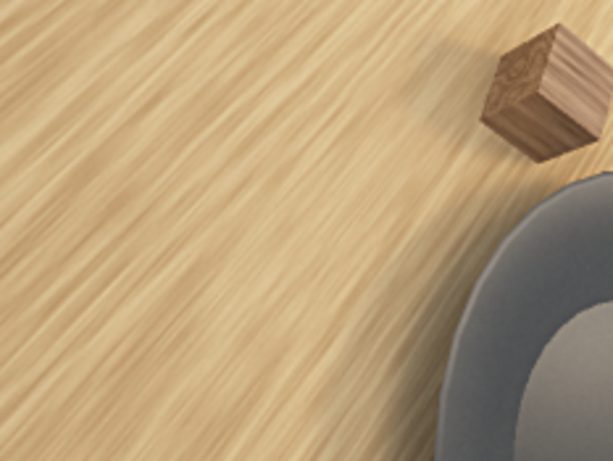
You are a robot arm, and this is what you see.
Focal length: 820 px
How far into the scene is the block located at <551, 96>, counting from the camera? Its depth is about 27.6 cm.
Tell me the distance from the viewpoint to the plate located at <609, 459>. About 29.1 cm.
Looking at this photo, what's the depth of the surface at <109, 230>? The depth is 22.8 cm.
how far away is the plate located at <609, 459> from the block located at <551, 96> My estimate is 13.4 cm.
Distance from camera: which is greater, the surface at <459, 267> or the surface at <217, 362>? The surface at <459, 267> is further.
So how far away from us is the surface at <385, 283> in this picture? About 26.7 cm from the camera.
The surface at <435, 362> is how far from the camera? Looks like 27.0 cm.
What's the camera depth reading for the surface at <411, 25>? Estimated at 29.4 cm.
